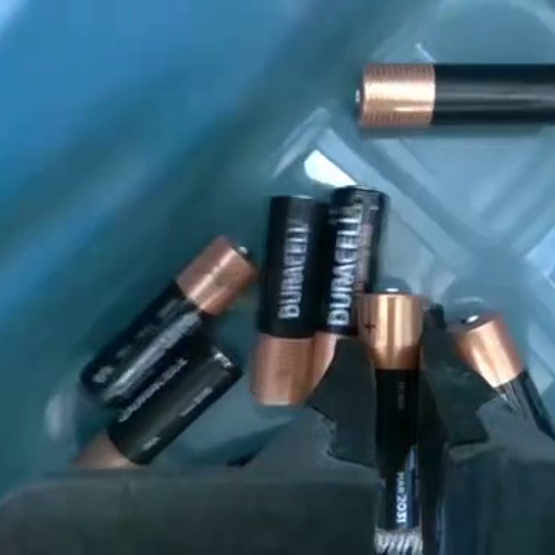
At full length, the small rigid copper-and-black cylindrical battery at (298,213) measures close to five centimetres.
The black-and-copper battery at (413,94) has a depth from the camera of eleven centimetres.
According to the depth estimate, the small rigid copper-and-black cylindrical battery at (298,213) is eleven centimetres from the camera.
